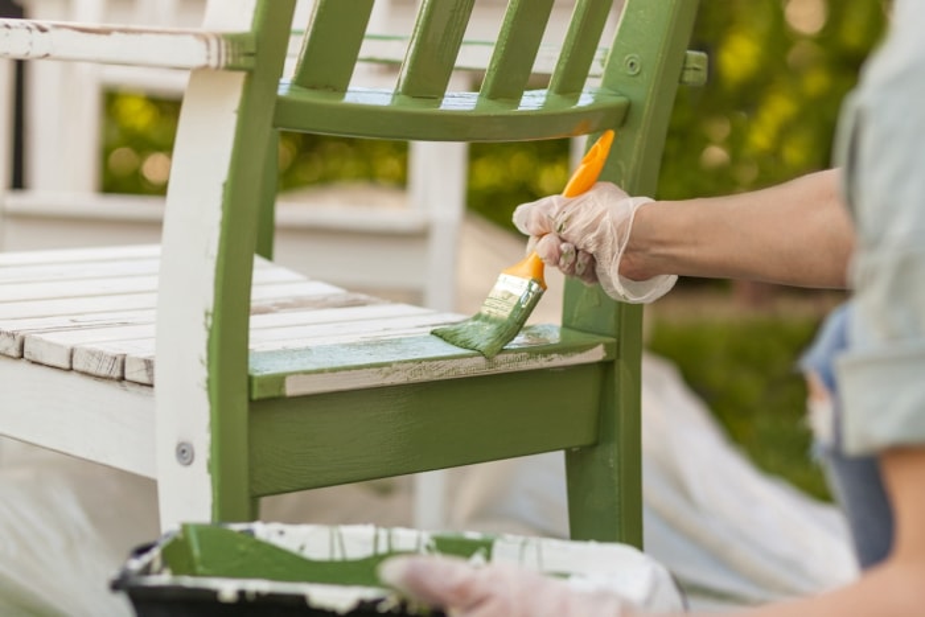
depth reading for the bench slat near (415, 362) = 7.4 ft
